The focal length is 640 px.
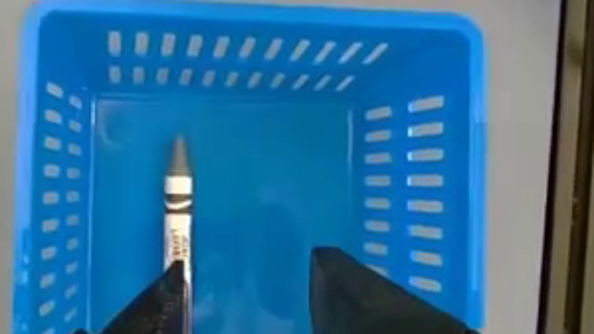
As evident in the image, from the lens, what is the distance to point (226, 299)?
207mm

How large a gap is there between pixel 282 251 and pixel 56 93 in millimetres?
92

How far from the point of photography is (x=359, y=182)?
215 mm

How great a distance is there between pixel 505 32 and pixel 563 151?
46 millimetres

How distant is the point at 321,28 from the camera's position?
0.16m

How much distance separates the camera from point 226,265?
20.7cm

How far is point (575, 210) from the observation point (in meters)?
0.24

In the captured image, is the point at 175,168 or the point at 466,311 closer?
the point at 466,311

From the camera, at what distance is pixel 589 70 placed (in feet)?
0.81

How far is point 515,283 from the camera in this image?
23.8 cm

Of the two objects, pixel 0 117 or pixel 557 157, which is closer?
pixel 0 117

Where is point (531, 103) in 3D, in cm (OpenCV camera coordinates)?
(7.9, -2.2, 24.2)

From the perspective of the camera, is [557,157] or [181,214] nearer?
[181,214]

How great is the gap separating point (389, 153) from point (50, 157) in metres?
0.10

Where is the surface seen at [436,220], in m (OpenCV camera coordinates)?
(0.036, 0.014, 0.180)

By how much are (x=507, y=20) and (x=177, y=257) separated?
14.1 centimetres

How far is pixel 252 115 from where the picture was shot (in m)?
0.21
